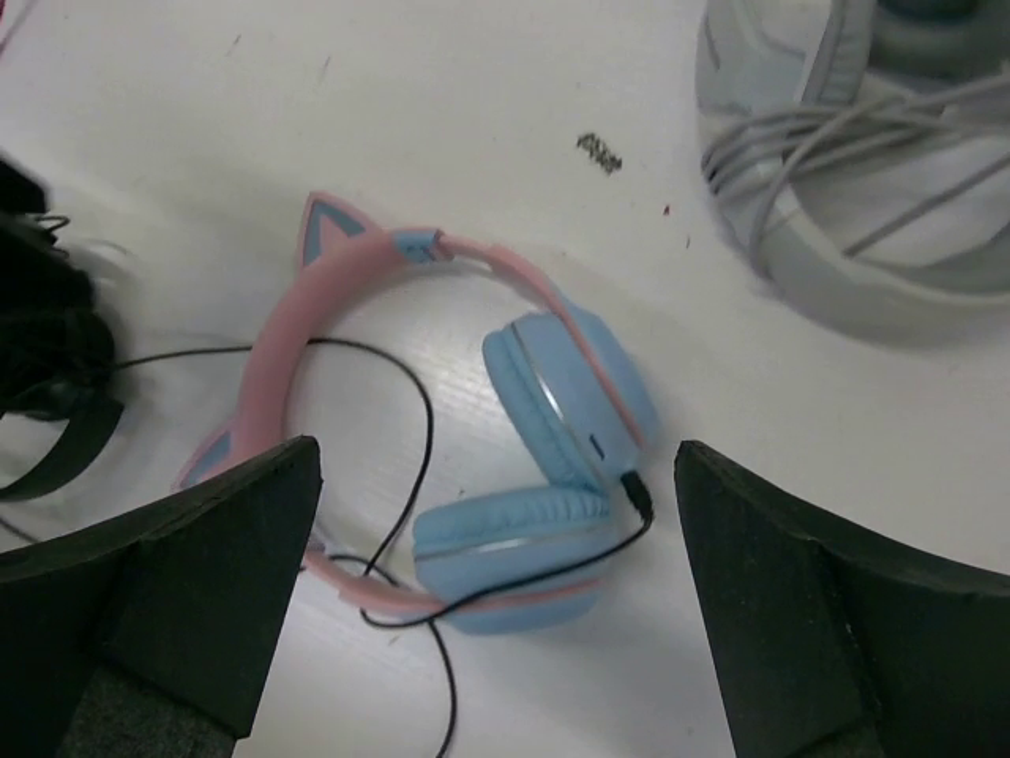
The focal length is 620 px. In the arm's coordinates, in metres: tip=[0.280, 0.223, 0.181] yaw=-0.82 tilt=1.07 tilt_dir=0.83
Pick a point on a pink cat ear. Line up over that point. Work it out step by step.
Pink cat ear: at (332, 220)
Going straight down, the gripper lands at: (540, 471)
Offset right in the image ≈ -0.113 m
Offset up in the image ≈ 0.130 m
Image right, in the arm's axes = (cos(yaw), sin(yaw)) = (cos(-0.82), sin(-0.82)) = (0.682, -0.731)
Image up, in the arm's axes = (-sin(yaw), cos(yaw)) = (0.731, 0.682)
Move = offset right * image right + offset up * image up = -0.113 * (0.682, -0.731) + 0.130 * (0.731, 0.682) = (0.018, 0.171) m
Goal = tip + move = (0.280, 0.223) + (0.018, 0.171) = (0.298, 0.394) m
Distance to move = sqrt(0.018^2 + 0.171^2) = 0.172 m
Lined up already (within 0.02 m)? 0.172 >= 0.02, so no
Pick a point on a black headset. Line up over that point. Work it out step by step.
Black headset: at (57, 346)
Going straight down, the gripper lands at: (540, 471)
Offset right in the image ≈ -0.251 m
Offset up in the image ≈ 0.064 m
Image right, in the arm's axes = (cos(yaw), sin(yaw)) = (cos(-0.82), sin(-0.82)) = (0.682, -0.731)
Image up, in the arm's axes = (-sin(yaw), cos(yaw)) = (0.731, 0.682)
Move = offset right * image right + offset up * image up = -0.251 * (0.682, -0.731) + 0.064 * (0.731, 0.682) = (-0.124, 0.227) m
Goal = tip + move = (0.280, 0.223) + (-0.124, 0.227) = (0.156, 0.450) m
Distance to move = sqrt((-0.124)^2 + 0.227^2) = 0.259 m
Lined up already (within 0.02 m)? 0.259 >= 0.02, so no
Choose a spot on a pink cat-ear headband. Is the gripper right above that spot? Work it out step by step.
Pink cat-ear headband: at (344, 251)
Going straight down, the gripper lands at: (540, 471)
Offset right in the image ≈ -0.104 m
Offset up in the image ≈ 0.112 m
Image right, in the arm's axes = (cos(yaw), sin(yaw)) = (cos(-0.82), sin(-0.82)) = (0.682, -0.731)
Image up, in the arm's axes = (-sin(yaw), cos(yaw)) = (0.731, 0.682)
Move = offset right * image right + offset up * image up = -0.104 * (0.682, -0.731) + 0.112 * (0.731, 0.682) = (0.011, 0.152) m
Goal = tip + move = (0.280, 0.223) + (0.011, 0.152) = (0.291, 0.375) m
Distance to move = sqrt(0.011^2 + 0.152^2) = 0.152 m
Lined up (within 0.02 m)? 0.152 >= 0.02, so no
